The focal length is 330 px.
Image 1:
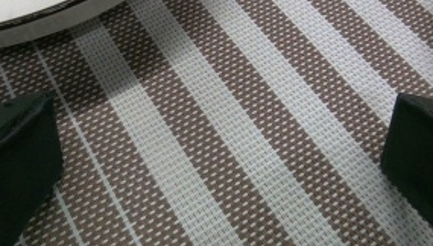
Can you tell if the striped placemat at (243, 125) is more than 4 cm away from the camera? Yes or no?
yes
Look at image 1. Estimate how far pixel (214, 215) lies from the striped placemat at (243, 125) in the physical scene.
2.7 cm
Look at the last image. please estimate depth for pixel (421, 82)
10.9 cm
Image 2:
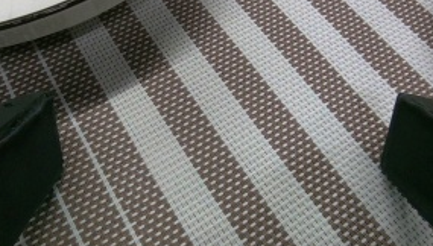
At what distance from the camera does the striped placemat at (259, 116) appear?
10.1 cm
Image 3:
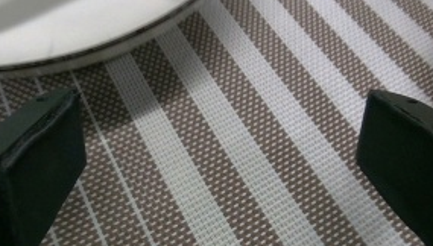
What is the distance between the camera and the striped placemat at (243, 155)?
11.3 cm
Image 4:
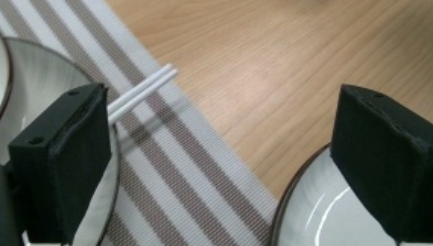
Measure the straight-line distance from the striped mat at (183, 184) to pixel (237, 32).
13.0 cm
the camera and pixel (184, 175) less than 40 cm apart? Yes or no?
yes
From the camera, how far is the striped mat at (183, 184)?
20.8 cm
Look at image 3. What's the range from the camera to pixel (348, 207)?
11.0 cm
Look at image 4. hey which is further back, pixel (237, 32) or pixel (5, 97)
pixel (237, 32)
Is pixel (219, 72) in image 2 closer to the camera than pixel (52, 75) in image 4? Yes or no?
yes
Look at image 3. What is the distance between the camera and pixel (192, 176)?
10.9 cm
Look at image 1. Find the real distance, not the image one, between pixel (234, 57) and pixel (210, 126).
2.6 cm
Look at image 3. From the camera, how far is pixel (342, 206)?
10.9 cm
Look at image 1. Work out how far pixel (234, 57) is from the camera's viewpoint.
10.9 cm
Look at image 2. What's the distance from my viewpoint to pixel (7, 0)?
10.2 cm
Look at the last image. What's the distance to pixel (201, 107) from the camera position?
23.2 cm
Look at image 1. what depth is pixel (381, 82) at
10.9 cm
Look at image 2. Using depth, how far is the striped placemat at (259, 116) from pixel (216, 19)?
3.9 cm
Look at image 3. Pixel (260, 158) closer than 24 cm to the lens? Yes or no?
yes
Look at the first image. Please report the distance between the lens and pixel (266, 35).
11.2 cm
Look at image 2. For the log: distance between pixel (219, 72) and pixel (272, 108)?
2.1 cm
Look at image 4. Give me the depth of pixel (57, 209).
7.3 cm
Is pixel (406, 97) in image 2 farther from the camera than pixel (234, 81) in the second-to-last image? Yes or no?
no
